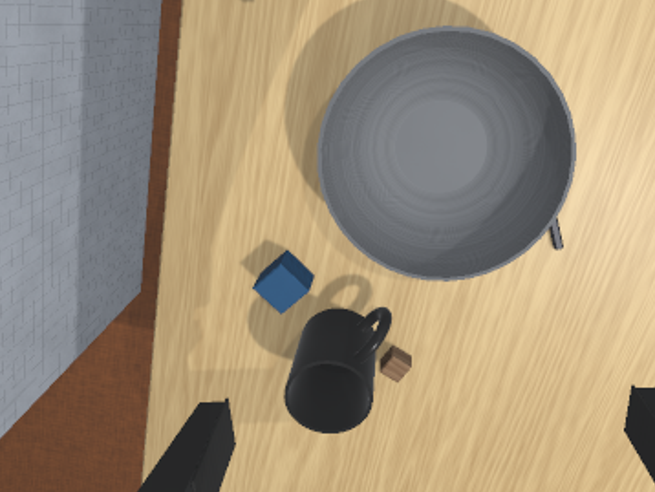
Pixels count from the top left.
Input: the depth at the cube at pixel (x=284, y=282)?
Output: Roughly 451 mm.
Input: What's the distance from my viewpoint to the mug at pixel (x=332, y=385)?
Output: Roughly 496 mm.
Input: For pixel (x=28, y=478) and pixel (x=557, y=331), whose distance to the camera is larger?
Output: Pixel (x=28, y=478).
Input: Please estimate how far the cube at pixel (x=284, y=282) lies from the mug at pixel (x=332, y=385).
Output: Roughly 111 mm.
